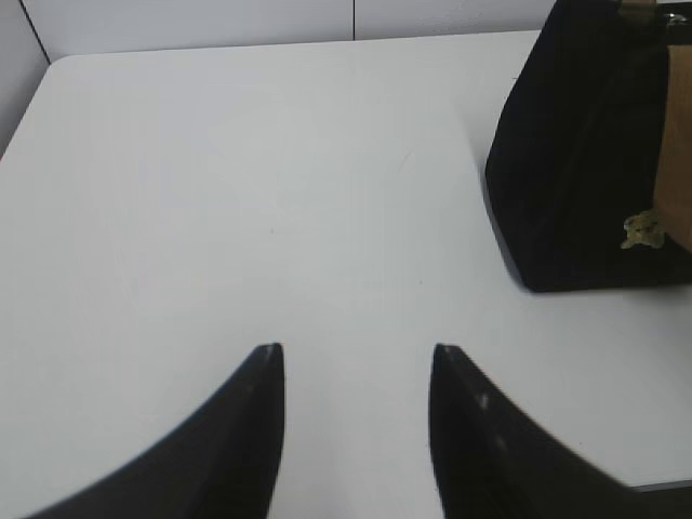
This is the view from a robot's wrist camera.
1. Work out how the tool tip must move in its own frame to touch the bag at x=573, y=162. Measure in millimeters.
Relative to the gripper's fingertips, the bag at x=573, y=162 is positioned 128 millimeters right, 8 millimeters up and 211 millimeters forward.
